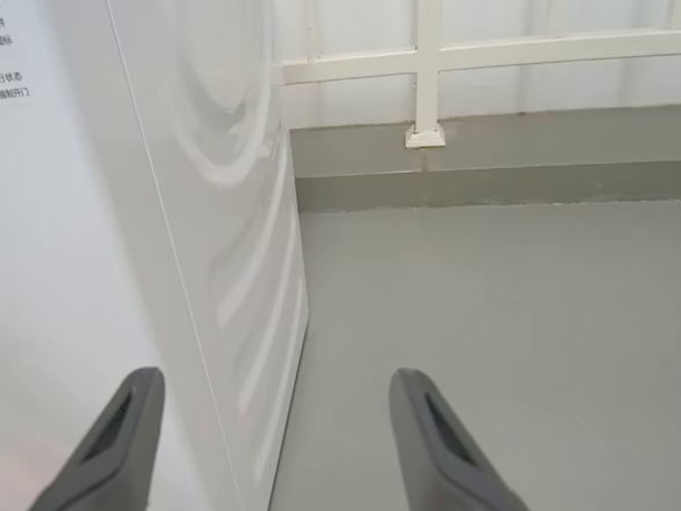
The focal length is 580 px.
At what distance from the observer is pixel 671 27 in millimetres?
1047

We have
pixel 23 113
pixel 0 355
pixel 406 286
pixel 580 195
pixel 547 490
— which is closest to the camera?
pixel 23 113

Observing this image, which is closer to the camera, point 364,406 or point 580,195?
point 364,406

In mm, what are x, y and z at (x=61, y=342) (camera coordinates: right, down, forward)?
(-156, 49, 300)

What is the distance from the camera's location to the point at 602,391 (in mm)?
678

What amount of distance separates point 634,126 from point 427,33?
1.347 feet

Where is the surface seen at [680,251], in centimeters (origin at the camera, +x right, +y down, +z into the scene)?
(48.0, -0.3, 88.9)

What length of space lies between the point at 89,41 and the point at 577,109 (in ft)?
3.714

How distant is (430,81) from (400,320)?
47.9 centimetres

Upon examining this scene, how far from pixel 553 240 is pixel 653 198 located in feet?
0.686

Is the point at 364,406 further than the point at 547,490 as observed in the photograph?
Yes

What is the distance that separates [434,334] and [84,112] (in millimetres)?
613

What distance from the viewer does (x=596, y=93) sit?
3.907 ft

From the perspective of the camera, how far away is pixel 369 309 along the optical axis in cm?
83.1

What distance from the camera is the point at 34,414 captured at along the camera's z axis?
339mm

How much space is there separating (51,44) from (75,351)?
6.58 inches

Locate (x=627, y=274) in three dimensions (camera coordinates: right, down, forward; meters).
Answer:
(0.395, 0.029, 0.856)

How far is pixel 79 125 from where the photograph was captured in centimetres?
23.3

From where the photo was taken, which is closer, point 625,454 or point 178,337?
point 178,337

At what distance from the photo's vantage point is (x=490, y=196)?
3.431 feet

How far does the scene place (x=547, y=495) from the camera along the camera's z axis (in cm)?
56.8

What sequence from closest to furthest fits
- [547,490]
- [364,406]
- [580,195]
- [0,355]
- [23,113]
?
1. [23,113]
2. [0,355]
3. [547,490]
4. [364,406]
5. [580,195]

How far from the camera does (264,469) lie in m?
0.528
